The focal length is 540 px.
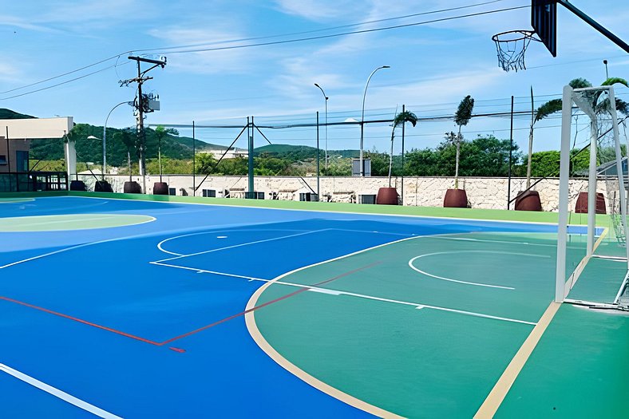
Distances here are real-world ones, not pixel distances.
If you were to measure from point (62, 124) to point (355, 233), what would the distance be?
1047 inches

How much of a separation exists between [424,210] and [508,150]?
3.42 metres

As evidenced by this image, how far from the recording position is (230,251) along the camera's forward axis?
10945mm

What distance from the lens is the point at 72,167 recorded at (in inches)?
1298

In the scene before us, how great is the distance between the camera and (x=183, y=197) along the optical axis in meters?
26.1

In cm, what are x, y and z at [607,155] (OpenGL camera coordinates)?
(456, 84, -845)

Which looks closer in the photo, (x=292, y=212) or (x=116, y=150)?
(x=292, y=212)

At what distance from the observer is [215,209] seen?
22234 millimetres

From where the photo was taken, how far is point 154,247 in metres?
11.6

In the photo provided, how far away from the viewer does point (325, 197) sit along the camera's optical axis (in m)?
23.1

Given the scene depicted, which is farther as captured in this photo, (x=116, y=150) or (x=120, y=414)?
(x=116, y=150)

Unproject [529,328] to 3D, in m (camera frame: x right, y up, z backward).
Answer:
(2.18, -1.21, -5.51)

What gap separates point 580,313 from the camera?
19.3 ft

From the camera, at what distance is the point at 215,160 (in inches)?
1101

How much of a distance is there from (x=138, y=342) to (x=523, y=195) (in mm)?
15083

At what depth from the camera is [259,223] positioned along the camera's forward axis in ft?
54.0

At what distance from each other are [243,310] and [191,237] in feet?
24.1

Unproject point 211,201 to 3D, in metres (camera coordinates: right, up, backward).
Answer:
(-4.81, 0.37, -25.25)

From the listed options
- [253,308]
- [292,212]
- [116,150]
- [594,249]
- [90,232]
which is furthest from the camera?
[116,150]

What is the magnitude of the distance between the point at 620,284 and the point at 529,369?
364cm

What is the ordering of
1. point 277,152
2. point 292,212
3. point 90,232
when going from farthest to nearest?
point 277,152, point 292,212, point 90,232

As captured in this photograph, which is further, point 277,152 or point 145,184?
point 145,184

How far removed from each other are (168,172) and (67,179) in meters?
5.90
